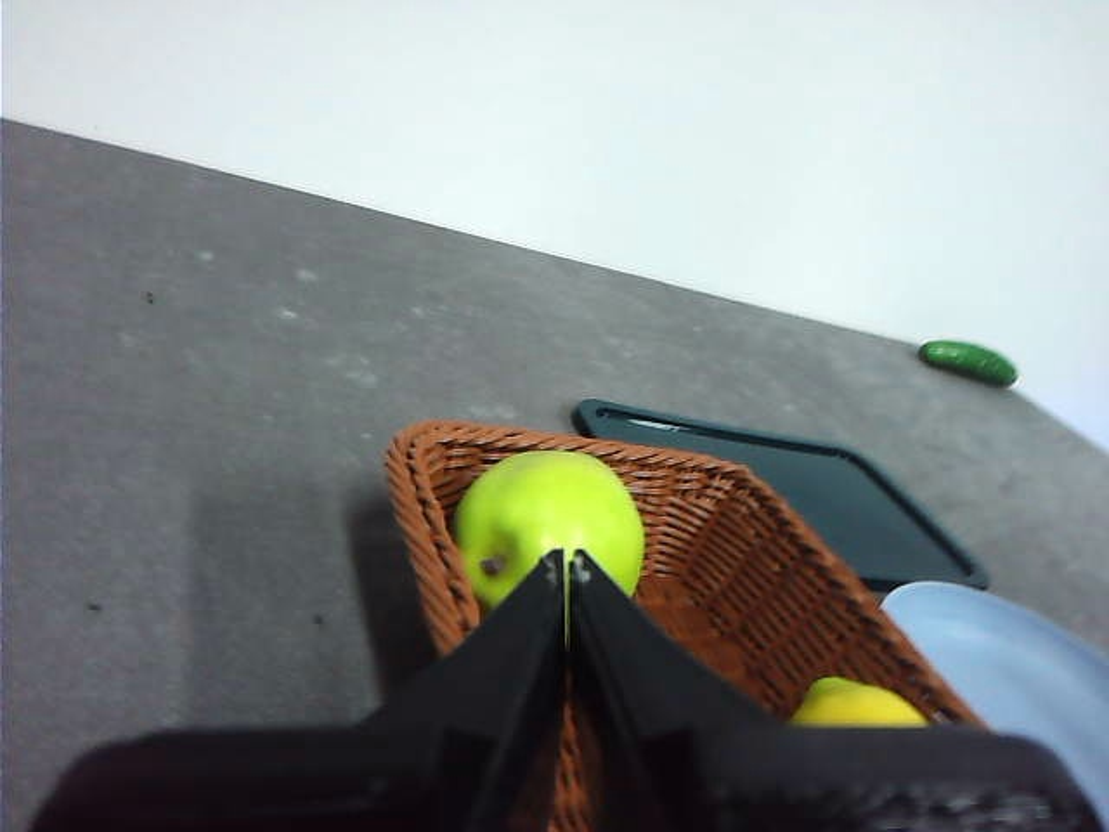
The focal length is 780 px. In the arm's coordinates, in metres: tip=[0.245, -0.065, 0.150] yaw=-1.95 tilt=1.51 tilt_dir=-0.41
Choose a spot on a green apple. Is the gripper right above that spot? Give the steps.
Green apple: at (546, 519)
Going straight down, the gripper lands: below the image
Gap right in the image: about 0.016 m
Gap up in the image: about 0.116 m
Image right, in the arm's axes = (cos(yaw), sin(yaw)) = (cos(-1.95), sin(-1.95)) = (-0.370, -0.929)
Image up, in the arm's axes = (-sin(yaw), cos(yaw)) = (0.929, -0.370)
Move = gap right * image right + gap up * image up = 0.016 * (-0.370, -0.929) + 0.116 * (0.929, -0.370) = (0.102, -0.058) m
Target = tip + move = (0.245, -0.065) + (0.102, -0.058) = (0.347, -0.123) m
Distance to move = sqrt(0.102^2 + (-0.058)^2) = 0.117 m
Lined up (within 0.02 m)? 0.117 >= 0.02, so no
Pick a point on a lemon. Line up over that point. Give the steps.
Lemon: at (856, 704)
Going straight down, the gripper lands: below the image
Gap right in the image: about 0.131 m
Gap up in the image: about 0.088 m
Image right, in the arm's axes = (cos(yaw), sin(yaw)) = (cos(-1.95), sin(-1.95)) = (-0.370, -0.929)
Image up, in the arm's axes = (-sin(yaw), cos(yaw)) = (0.929, -0.370)
Move = gap right * image right + gap up * image up = 0.131 * (-0.370, -0.929) + 0.088 * (0.929, -0.370) = (0.033, -0.154) m
Target = tip + move = (0.245, -0.065) + (0.033, -0.154) = (0.278, -0.219) m
Distance to move = sqrt(0.033^2 + (-0.154)^2) = 0.157 m
Lined up before the move (within 0.02 m)? 0.157 >= 0.02, so no
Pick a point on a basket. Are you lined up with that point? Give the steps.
Basket: at (728, 555)
Going straight down, the gripper lands: below the image
Gap right in the image: about 0.122 m
Gap up in the image: about 0.206 m
Image right, in the arm's axes = (cos(yaw), sin(yaw)) = (cos(-1.95), sin(-1.95)) = (-0.370, -0.929)
Image up, in the arm's axes = (-sin(yaw), cos(yaw)) = (0.929, -0.370)
Move = gap right * image right + gap up * image up = 0.122 * (-0.370, -0.929) + 0.206 * (0.929, -0.370) = (0.146, -0.190) m
Target = tip + move = (0.245, -0.065) + (0.146, -0.190) = (0.391, -0.255) m
Distance to move = sqrt(0.146^2 + (-0.190)^2) = 0.240 m
Lined up (within 0.02 m)? 0.240 >= 0.02, so no
